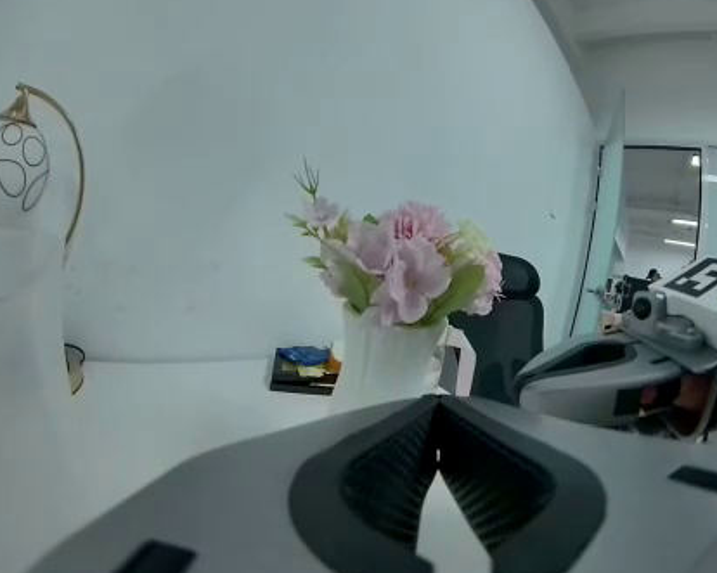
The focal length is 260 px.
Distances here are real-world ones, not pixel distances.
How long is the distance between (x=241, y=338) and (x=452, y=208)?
677 millimetres

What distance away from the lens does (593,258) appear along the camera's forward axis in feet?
4.874

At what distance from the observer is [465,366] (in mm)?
451

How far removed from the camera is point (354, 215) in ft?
1.997

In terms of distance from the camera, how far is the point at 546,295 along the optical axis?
132.4 cm

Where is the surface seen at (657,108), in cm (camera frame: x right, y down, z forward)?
(228.0, -145.6, 91.3)

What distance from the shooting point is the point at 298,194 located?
1.768 ft

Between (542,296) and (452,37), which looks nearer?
(452,37)

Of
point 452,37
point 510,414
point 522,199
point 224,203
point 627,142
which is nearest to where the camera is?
point 510,414

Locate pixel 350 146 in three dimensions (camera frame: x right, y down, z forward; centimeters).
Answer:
(-3.0, -31.7, 55.8)

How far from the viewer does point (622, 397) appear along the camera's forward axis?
0.099 m

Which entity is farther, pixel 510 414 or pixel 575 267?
pixel 575 267

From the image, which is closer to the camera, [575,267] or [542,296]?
[542,296]

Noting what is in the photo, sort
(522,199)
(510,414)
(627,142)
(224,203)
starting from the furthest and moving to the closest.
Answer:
1. (627,142)
2. (522,199)
3. (224,203)
4. (510,414)

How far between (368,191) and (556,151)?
129.7 centimetres

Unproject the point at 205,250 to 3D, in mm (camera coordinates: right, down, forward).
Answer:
(-288, -63, 481)

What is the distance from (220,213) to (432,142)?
56.9 cm

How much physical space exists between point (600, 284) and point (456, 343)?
1.533 meters

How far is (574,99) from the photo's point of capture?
3.708 ft

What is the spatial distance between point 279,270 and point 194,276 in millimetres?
164

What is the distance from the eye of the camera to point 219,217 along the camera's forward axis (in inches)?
18.87

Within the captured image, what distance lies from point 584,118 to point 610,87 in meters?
0.471

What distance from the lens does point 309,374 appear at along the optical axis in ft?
1.595
